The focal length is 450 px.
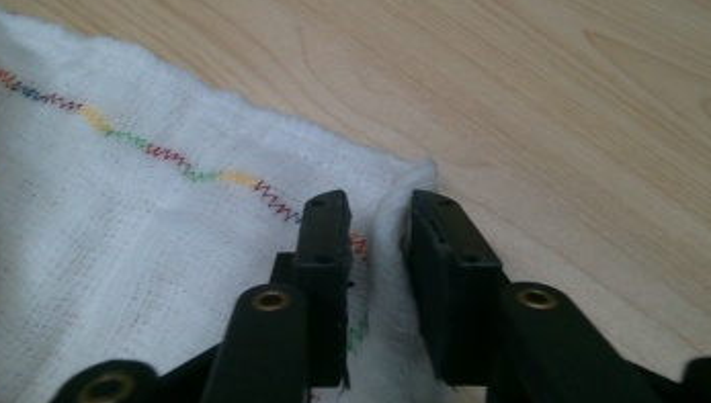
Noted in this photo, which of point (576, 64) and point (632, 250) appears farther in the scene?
point (576, 64)

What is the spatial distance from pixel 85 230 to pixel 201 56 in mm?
72

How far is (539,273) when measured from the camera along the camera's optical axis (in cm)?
11.2

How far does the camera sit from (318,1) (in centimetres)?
15.2

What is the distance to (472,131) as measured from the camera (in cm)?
12.9

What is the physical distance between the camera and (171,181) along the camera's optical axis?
103mm

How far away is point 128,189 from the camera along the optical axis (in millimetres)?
101

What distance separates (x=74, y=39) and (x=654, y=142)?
0.594 ft

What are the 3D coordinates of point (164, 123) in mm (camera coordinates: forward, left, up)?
(120, 52, 21)

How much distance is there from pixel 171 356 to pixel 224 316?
0.012 m

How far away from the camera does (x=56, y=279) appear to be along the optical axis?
0.090 meters

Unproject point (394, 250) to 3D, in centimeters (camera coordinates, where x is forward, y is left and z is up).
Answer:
(9.2, -0.8, -1.0)

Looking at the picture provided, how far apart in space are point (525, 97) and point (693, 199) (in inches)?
2.03

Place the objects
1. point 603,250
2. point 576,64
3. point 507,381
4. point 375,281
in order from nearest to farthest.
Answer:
point 507,381 < point 375,281 < point 603,250 < point 576,64

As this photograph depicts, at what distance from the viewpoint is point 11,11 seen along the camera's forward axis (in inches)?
5.93

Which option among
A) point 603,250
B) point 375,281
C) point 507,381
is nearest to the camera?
point 507,381

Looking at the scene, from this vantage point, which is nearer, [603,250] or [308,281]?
[308,281]

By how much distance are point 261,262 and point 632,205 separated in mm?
98

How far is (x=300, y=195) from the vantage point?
10.0 cm

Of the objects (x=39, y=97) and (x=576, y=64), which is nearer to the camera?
(x=39, y=97)

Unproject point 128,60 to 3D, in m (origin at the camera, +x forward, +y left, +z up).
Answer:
(0.128, 0.067, 0.042)

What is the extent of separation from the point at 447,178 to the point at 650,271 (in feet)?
0.179

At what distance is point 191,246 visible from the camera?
0.093 metres
